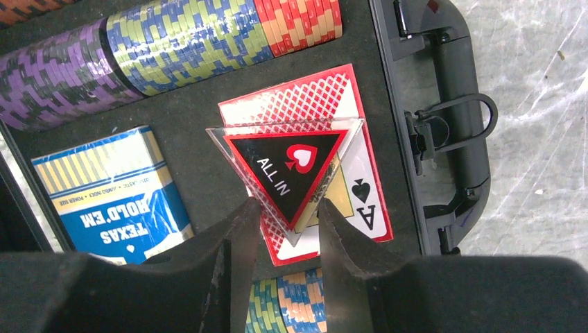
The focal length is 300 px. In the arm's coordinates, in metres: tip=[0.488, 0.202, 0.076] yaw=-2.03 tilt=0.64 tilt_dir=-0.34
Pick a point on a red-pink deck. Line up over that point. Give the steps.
Red-pink deck: at (360, 187)
Going straight down, the gripper lands at: (287, 202)
Offset right in the picture ~ 0.036 m
Offset up in the picture ~ 0.007 m
Picture right, in the arm's axes = (cos(yaw), sin(yaw)) = (cos(-2.03), sin(-2.03)) = (-0.443, -0.896)
Picture up, in the arm's axes = (-sin(yaw), cos(yaw)) = (0.896, -0.443)
Move = offset right * picture right + offset up * picture up = 0.036 * (-0.443, -0.896) + 0.007 * (0.896, -0.443) = (-0.010, -0.035) m
Goal = tip + move = (0.488, 0.202) + (-0.010, -0.035) = (0.478, 0.167) m
Distance to move = sqrt((-0.010)**2 + (-0.035)**2) = 0.036 m
Lined up before the move (within 0.02 m)? 0.036 >= 0.02, so no
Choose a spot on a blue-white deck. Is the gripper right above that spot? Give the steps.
Blue-white deck: at (114, 191)
Going straight down, the gripper lands at: (287, 202)
Offset right in the picture ~ -0.092 m
Offset up in the picture ~ 0.003 m
Picture right, in the arm's axes = (cos(yaw), sin(yaw)) = (cos(-2.03), sin(-2.03)) = (-0.443, -0.896)
Picture up, in the arm's axes = (-sin(yaw), cos(yaw)) = (0.896, -0.443)
Move = offset right * picture right + offset up * picture up = -0.092 * (-0.443, -0.896) + 0.003 * (0.896, -0.443) = (0.043, 0.081) m
Goal = tip + move = (0.488, 0.202) + (0.043, 0.081) = (0.531, 0.283) m
Distance to move = sqrt(0.043**2 + 0.081**2) = 0.092 m
Lined up (within 0.02 m)? 0.092 >= 0.02, so no
